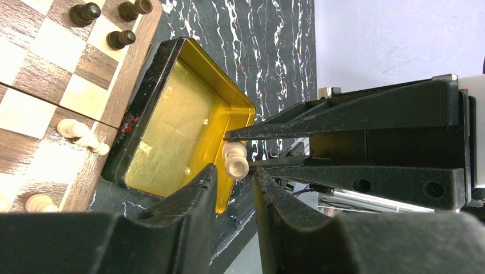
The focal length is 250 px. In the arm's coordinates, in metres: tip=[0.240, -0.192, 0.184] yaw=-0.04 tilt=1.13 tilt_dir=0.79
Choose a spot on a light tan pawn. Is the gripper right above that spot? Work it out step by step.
Light tan pawn: at (234, 152)
Where the gripper would land: (234, 168)
Offset right in the picture: about -0.002 m
Offset up in the picture: about 0.010 m
Picture right, in the arm's axes = (cos(yaw), sin(yaw)) = (cos(-0.04), sin(-0.04)) = (0.999, -0.040)
Picture up, in the arm's axes = (-sin(yaw), cos(yaw)) = (0.040, 0.999)
Move = offset right * picture right + offset up * picture up = -0.002 * (0.999, -0.040) + 0.010 * (0.040, 0.999) = (-0.002, 0.010) m
Target = tip + move = (0.240, -0.192) + (-0.002, 0.010) = (0.238, -0.182) m
Distance to move = sqrt((-0.002)^2 + 0.010^2) = 0.010 m
Lined up (within 0.02 m)? 0.010 < 0.02, so yes
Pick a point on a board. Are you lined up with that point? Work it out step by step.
Board: at (68, 78)
Where the gripper would land: (234, 168)
Offset right in the picture: about -0.028 m
Offset up in the picture: about 0.059 m
Picture right, in the arm's axes = (cos(yaw), sin(yaw)) = (cos(-0.04), sin(-0.04)) = (0.999, -0.040)
Picture up, in the arm's axes = (-sin(yaw), cos(yaw)) = (0.040, 0.999)
Move = offset right * picture right + offset up * picture up = -0.028 * (0.999, -0.040) + 0.059 * (0.040, 0.999) = (-0.026, 0.060) m
Target = tip + move = (0.240, -0.192) + (-0.026, 0.060) = (0.214, -0.132) m
Distance to move = sqrt((-0.026)^2 + 0.060^2) = 0.065 m
Lined up (within 0.02 m)? 0.065 >= 0.02, so no
